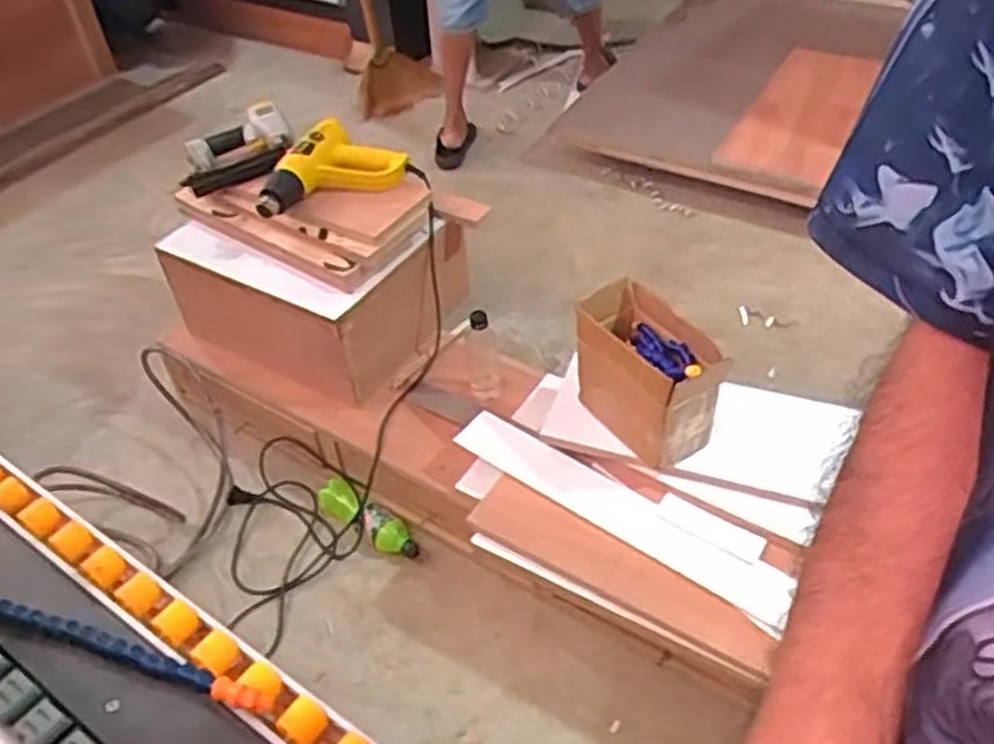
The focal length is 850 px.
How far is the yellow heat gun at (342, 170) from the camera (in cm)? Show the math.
Edge pixels: (257, 197), (410, 160)
Actual size: about 28.8 cm
Apparent size = sqrt((410 - 257)^2 + (197 - 160)^2) = 157 px
Depth = focal length * actual size / apparent size = 850 * 28.8 / 157 = 155.9 cm
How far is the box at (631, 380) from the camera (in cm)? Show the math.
Edge pixels: (575, 306), (711, 433)
Actual size: about 28.8 cm
Apparent size = sqrt((711 - 575)^2 + (433 - 306)^2) = 186 px
Depth = focal length * actual size / apparent size = 850 * 28.8 / 186 = 131.6 cm
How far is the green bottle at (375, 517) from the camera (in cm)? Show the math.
Edge pixels: (320, 488), (419, 555)
Actual size: about 22.5 cm
Apparent size = sqrt((419 - 320)^2 + (555 - 488)^2) = 120 px
Depth = focal length * actual size / apparent size = 850 * 22.5 / 120 = 159.4 cm
